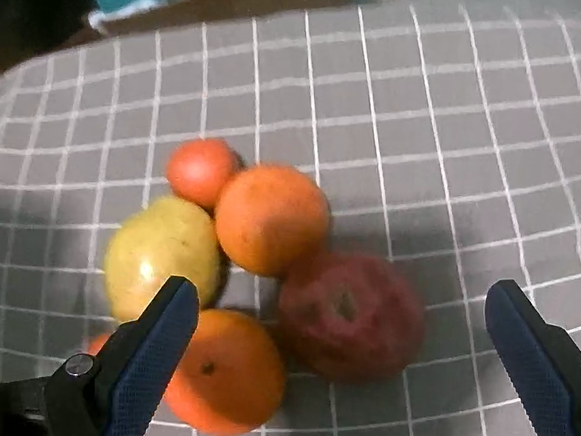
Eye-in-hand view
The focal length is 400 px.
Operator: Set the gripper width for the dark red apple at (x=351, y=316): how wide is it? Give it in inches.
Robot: 2.8 inches.
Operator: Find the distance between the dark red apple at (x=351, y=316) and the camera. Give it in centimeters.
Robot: 16.6 centimeters.
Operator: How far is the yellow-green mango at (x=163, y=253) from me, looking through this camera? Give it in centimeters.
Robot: 18.5 centimeters.
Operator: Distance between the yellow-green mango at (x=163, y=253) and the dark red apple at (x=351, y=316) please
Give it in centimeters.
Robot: 9.7 centimeters.
